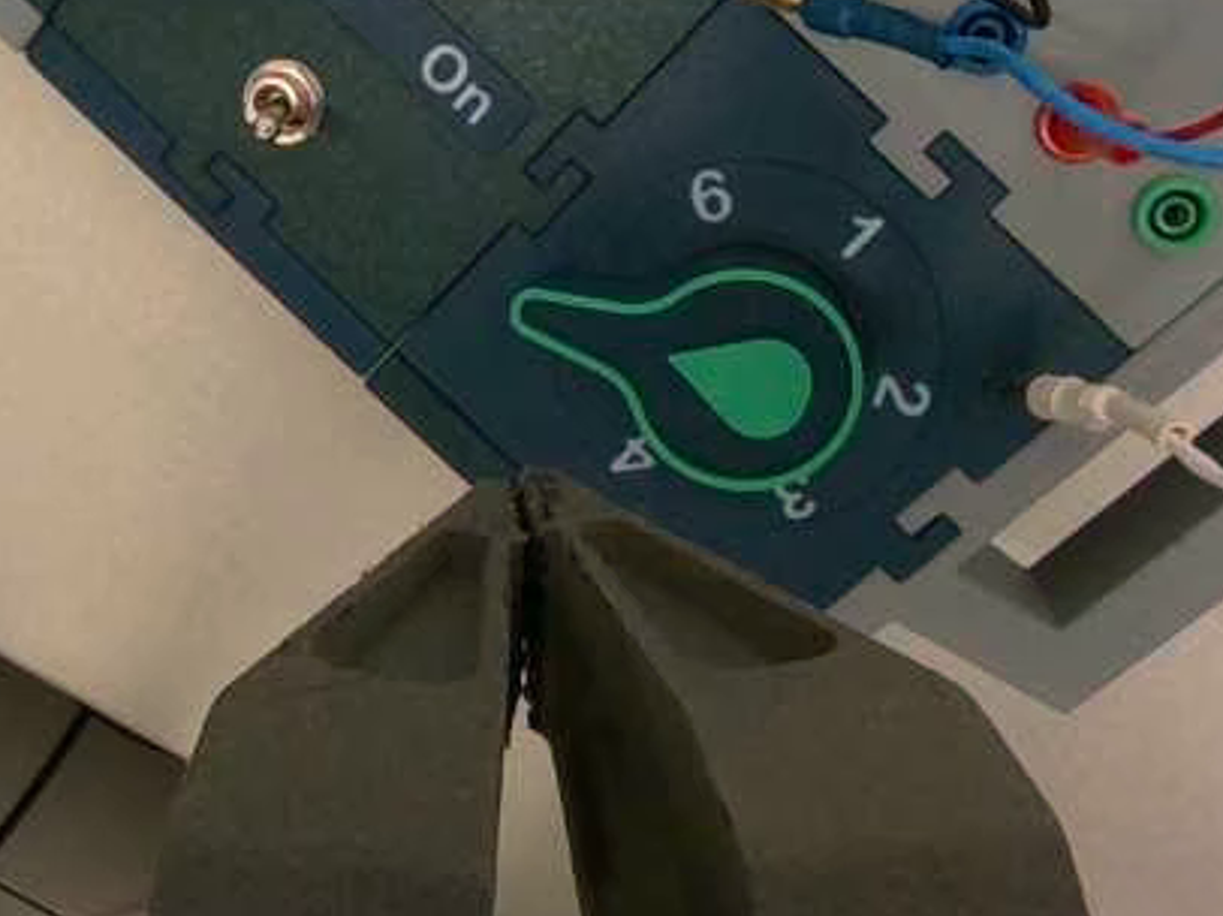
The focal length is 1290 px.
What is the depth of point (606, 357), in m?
0.24
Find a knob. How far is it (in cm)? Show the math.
Position in the image: (724, 369)
Edges: (682, 282), (702, 483)
Apparent span = sqrt((702 - 682)**2 + (483 - 282)**2) = 202 px
Actual span ~ 3.9 cm
Distance from the camera = focal length * actual span / apparent span = 1290 * 3.9 / 202 = 24.9 cm
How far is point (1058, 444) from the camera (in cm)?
24.6
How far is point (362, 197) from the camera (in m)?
0.27
